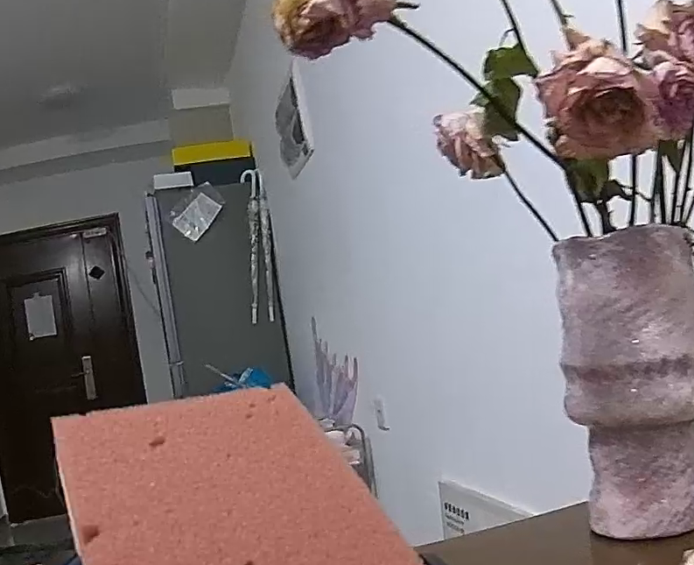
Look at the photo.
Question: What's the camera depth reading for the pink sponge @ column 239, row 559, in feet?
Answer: 0.4 ft

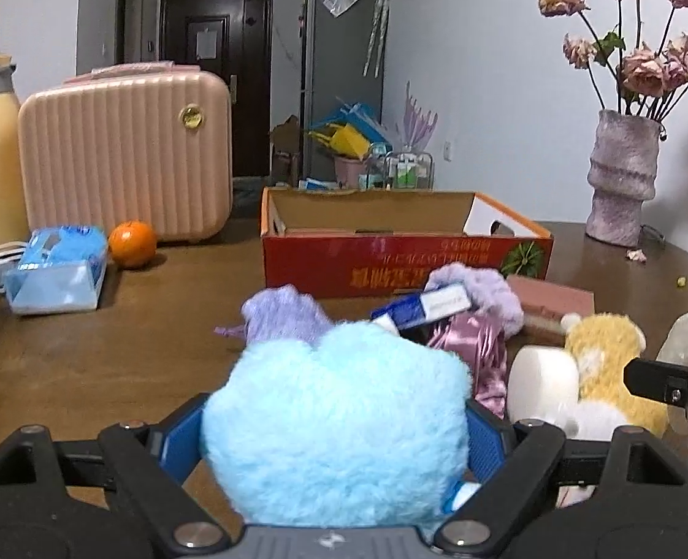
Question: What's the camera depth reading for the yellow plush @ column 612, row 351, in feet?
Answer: 0.8 ft

